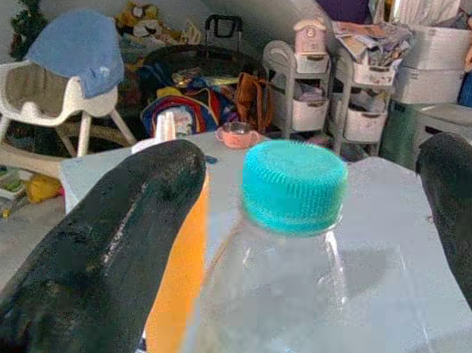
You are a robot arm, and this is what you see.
> Teleop here, how wide is the ribbed teal cap at 293,186 so I can set the jaws? I need it in centimeters. Number only.
2.7
> How far is the ribbed teal cap at 293,186 from where the picture was taken? I need it in centimeters. Number only.
8.7
